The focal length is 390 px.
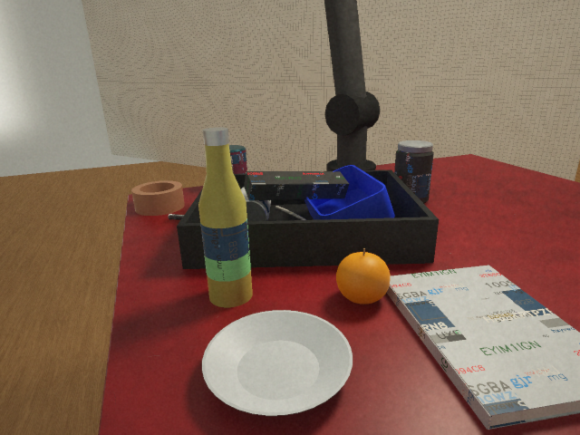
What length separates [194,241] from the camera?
24.03 inches

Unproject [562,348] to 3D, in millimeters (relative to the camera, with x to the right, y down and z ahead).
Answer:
(285, 137, 411)

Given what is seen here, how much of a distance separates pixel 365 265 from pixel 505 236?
36.6 centimetres

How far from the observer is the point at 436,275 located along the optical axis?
0.56 meters

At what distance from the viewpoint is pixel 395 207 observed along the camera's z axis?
0.81 meters

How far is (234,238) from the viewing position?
494 mm

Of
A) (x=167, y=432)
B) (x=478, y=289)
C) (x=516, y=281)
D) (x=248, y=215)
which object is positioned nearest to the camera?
(x=167, y=432)

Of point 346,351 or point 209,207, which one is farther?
point 209,207

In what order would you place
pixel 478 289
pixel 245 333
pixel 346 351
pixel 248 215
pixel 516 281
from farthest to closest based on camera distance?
pixel 248 215 → pixel 516 281 → pixel 478 289 → pixel 245 333 → pixel 346 351

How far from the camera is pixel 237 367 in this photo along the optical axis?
41.6cm

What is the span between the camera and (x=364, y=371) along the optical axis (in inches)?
16.19

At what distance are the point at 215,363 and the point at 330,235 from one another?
275mm

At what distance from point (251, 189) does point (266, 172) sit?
5.6 cm

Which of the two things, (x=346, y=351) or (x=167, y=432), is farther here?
(x=346, y=351)

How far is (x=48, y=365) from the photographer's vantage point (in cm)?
158.5

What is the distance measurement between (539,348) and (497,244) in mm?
301

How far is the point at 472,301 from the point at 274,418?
291 mm

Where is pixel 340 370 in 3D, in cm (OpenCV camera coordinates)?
(5.0, 15.2, 39.0)

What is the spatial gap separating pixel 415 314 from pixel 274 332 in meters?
0.17

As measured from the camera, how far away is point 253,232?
605mm

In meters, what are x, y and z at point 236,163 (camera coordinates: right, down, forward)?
(-0.130, -0.132, 0.963)

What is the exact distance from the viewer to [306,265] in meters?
0.63
